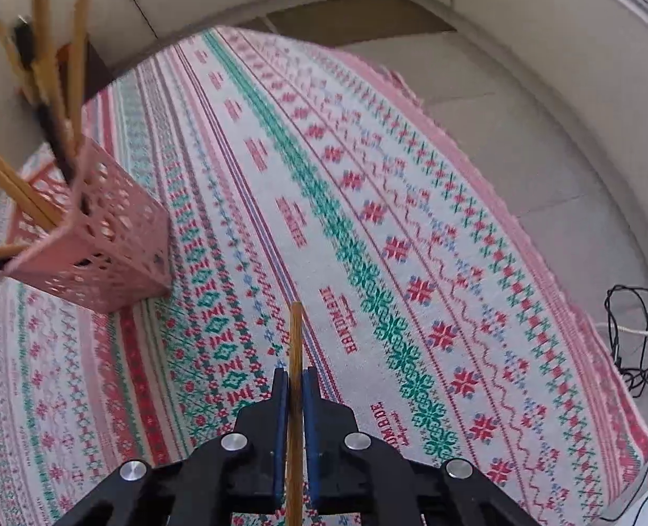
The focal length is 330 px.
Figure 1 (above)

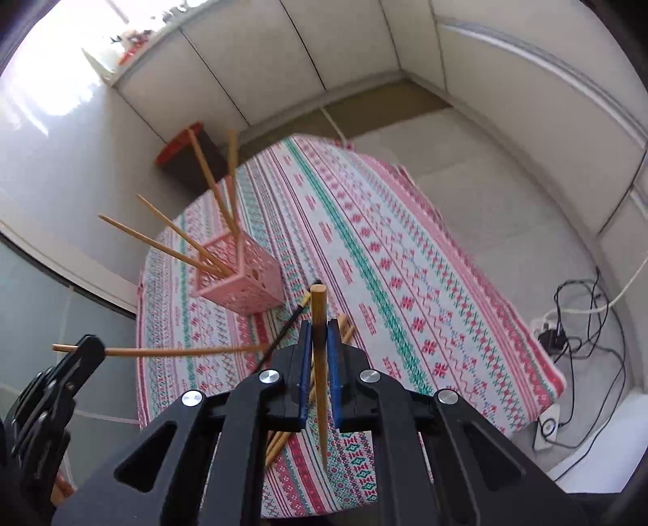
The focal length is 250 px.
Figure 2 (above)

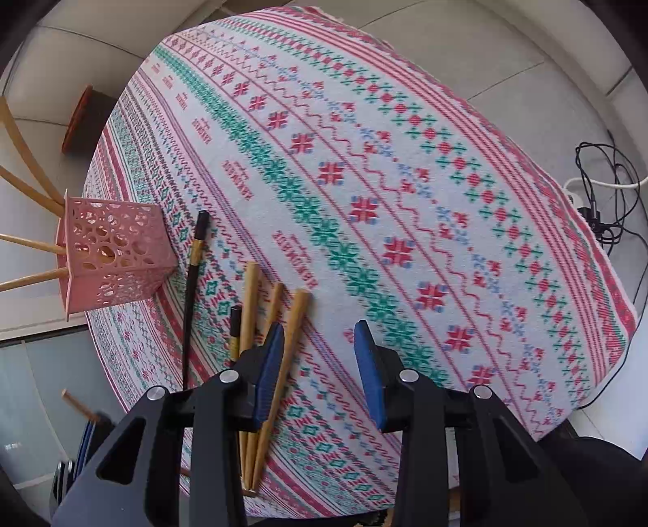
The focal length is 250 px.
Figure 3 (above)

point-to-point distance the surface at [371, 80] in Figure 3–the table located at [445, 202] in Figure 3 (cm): 9
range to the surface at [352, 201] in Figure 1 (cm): 20
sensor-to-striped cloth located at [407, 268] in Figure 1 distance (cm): 18
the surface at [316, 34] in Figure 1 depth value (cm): 77
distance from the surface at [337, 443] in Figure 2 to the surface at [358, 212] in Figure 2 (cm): 31
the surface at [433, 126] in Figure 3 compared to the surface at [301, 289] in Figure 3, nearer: surface at [433, 126] in Figure 3
